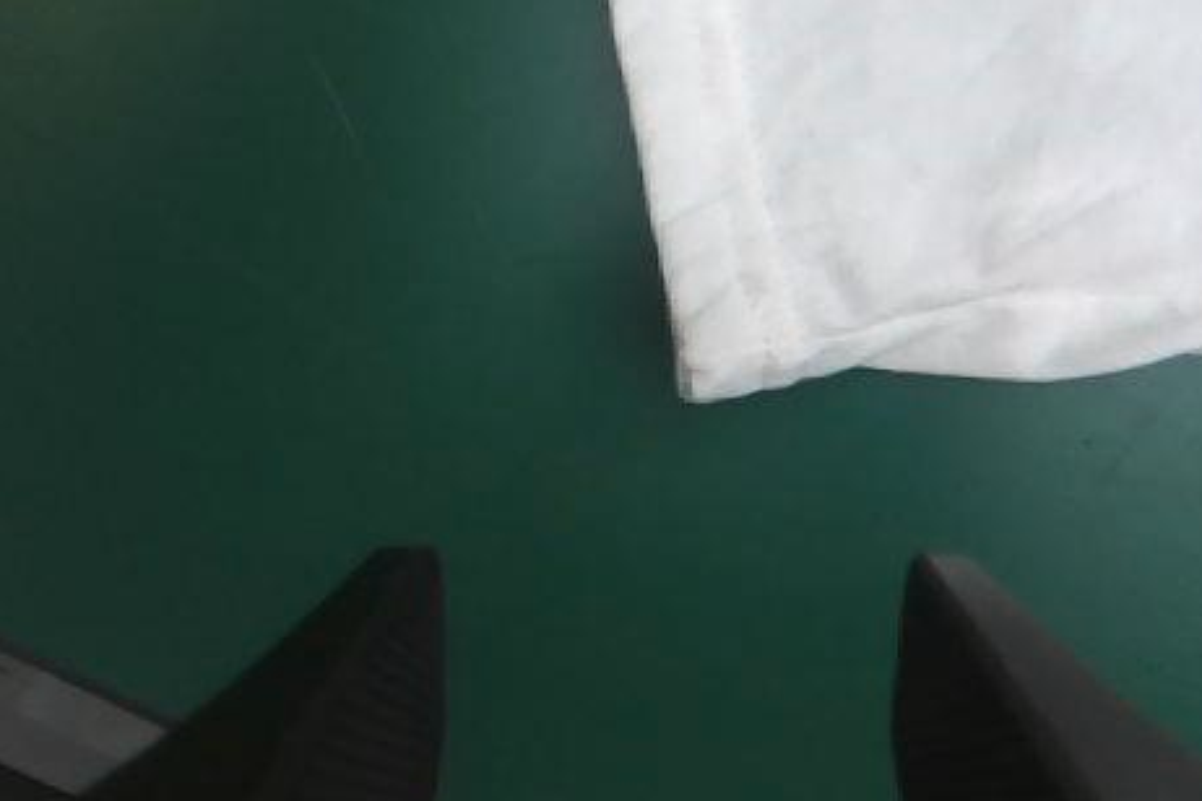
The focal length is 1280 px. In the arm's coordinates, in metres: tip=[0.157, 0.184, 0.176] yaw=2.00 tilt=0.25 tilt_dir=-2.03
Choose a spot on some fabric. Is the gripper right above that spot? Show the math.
Fabric: pixel (1049, 61)
Where the gripper would land: (750, 416)
Offset right in the picture ≈ 0.042 m
Offset up in the picture ≈ 0.058 m
Picture right, in the arm's axes = (cos(yaw), sin(yaw)) = (cos(2.00), sin(2.00)) = (-0.416, 0.909)
Picture up, in the arm's axes = (-sin(yaw), cos(yaw)) = (-0.909, -0.416)
Move = offset right × picture right + offset up × picture up = 0.042 × (-0.416, 0.909) + 0.058 × (-0.909, -0.416) = (-0.070, 0.014) m
Goal = tip + move = (0.157, 0.184) + (-0.070, 0.014) = (0.087, 0.198) m
Distance to move = √((-0.070)² + 0.014²) = 0.071 m
Lined up (within 0.02 m)? 0.071 ≥ 0.02, so no
